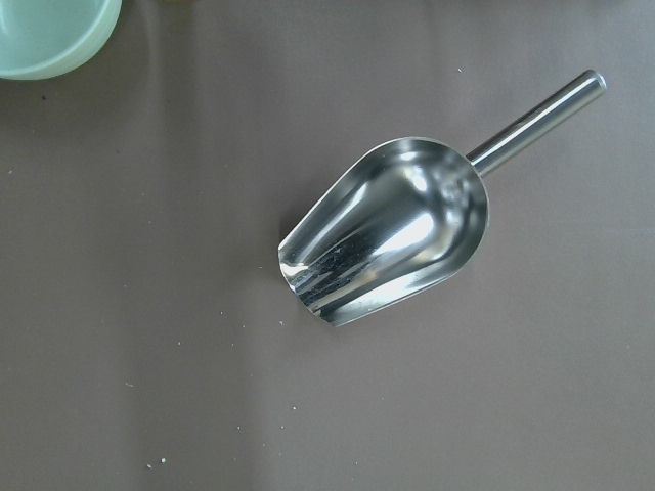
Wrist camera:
real distance pixel column 288, row 430 to pixel column 441, row 49 (inches): 11.7
pixel column 198, row 87 z-depth (inches): 13.3
pixel column 223, row 20 to pixel column 166, row 253 straight line (inches): 6.7
pixel column 72, row 49 camera range (inches): 11.1
